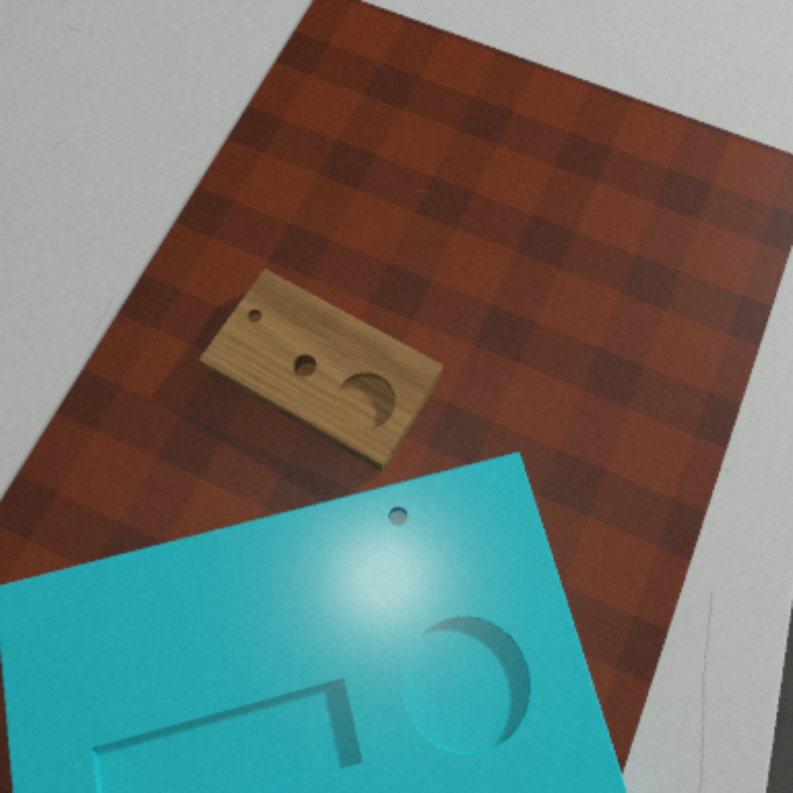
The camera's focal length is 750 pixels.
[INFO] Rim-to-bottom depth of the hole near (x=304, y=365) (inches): 0.4
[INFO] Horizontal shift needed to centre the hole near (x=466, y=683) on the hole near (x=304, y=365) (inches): 4.7
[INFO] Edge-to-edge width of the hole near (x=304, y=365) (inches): 0.3
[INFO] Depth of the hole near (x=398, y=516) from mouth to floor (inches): 0.3
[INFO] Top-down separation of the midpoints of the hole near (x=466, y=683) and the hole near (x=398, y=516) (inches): 2.3
